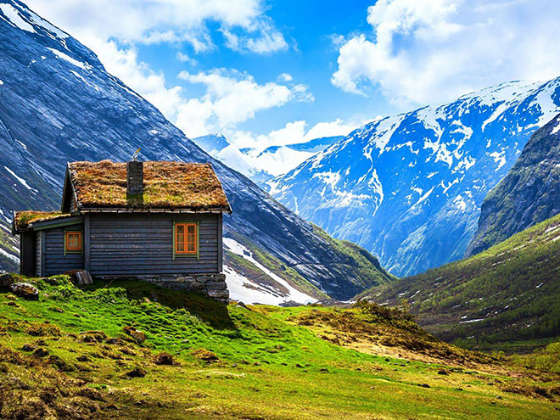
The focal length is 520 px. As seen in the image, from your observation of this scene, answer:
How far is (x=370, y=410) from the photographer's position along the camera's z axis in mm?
18428

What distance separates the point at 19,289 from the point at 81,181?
13.1m

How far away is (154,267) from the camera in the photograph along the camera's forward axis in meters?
36.8

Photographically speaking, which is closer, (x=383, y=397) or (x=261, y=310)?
(x=383, y=397)

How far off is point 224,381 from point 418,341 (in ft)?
81.7

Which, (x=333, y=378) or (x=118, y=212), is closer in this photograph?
(x=333, y=378)

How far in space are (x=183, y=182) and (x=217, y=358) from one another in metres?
19.3

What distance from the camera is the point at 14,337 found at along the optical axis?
63.5 feet

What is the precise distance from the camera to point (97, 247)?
35477 millimetres

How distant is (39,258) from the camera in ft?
117

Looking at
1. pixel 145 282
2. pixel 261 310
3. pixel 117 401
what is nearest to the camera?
pixel 117 401

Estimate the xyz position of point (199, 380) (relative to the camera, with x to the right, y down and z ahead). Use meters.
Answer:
(-3.04, 6.45, 19.46)

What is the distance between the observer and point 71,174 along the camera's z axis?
129 ft

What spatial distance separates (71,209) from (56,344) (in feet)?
82.1

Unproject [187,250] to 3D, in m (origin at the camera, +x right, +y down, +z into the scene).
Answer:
(-6.80, 2.98, 37.61)

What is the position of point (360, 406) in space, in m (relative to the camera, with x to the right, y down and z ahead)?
(2.94, 7.19, 18.93)

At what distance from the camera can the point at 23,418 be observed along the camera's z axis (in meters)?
12.6

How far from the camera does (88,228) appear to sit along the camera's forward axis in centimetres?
3519

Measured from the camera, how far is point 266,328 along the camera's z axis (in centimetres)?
3471

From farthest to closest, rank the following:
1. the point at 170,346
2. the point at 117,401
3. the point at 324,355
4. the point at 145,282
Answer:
the point at 145,282 → the point at 324,355 → the point at 170,346 → the point at 117,401

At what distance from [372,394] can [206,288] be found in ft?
62.0

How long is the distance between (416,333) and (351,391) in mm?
25828

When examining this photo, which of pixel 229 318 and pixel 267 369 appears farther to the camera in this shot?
pixel 229 318
